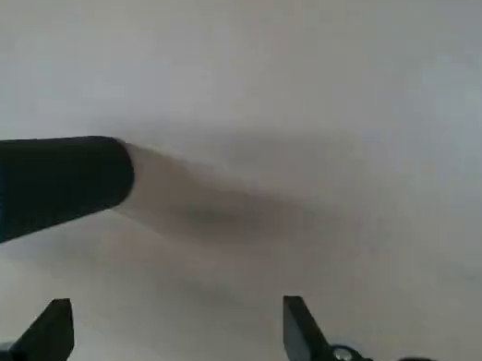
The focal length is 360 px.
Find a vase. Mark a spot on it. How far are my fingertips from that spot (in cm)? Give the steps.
Where the fingertips would meet: at (181, 299), depth ~ 15.6 cm
Vase: at (42, 186), depth ~ 33.7 cm
Ahead = object depth - fingertip depth = 33.7 - 15.6 = 18.1 cm
Right of the fingertips ~ -14.1 cm
Down from the fingertips ~ -4.3 cm
Distance = sqrt(ahead**2 + right**2 + down**2) = sqrt(18.1**2 + (-14.1)**2 + (-4.3)**2) = 23.3 cm
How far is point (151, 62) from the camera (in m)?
0.438
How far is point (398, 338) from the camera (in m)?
0.351
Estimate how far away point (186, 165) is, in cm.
43.5
